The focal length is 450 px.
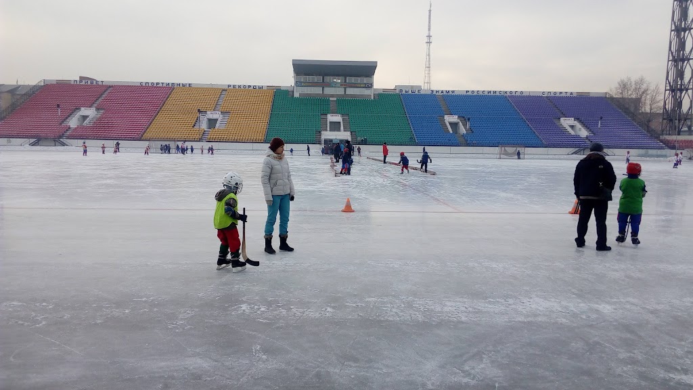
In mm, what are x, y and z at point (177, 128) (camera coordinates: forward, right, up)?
(52125, -19739, 7714)

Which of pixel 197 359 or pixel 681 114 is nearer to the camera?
pixel 197 359

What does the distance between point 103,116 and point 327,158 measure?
107ft

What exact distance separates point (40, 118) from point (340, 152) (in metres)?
45.9

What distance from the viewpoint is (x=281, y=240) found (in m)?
6.13

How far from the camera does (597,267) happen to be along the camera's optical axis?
545 centimetres

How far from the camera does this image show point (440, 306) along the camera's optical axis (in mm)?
4039

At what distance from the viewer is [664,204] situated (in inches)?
450

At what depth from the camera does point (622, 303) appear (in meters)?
4.15

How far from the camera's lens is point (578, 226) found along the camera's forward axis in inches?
263

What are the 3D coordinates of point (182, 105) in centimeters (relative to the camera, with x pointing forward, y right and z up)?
(5809, -2138, 1168)

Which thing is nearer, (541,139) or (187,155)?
(187,155)

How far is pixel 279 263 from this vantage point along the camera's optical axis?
18.0 feet

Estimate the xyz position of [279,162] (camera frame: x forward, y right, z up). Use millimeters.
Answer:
(6059, -906, 437)

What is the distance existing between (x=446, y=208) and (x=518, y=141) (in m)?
46.5

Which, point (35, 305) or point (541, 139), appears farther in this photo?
point (541, 139)

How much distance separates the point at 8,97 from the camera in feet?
185

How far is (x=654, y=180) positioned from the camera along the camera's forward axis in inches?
762

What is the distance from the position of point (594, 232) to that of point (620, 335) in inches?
188

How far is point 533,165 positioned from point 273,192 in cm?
2900

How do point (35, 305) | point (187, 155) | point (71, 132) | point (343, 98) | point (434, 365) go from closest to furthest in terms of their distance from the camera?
point (434, 365) → point (35, 305) → point (187, 155) → point (71, 132) → point (343, 98)

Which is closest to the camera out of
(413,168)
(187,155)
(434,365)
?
(434,365)

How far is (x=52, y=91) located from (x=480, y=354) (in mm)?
71347
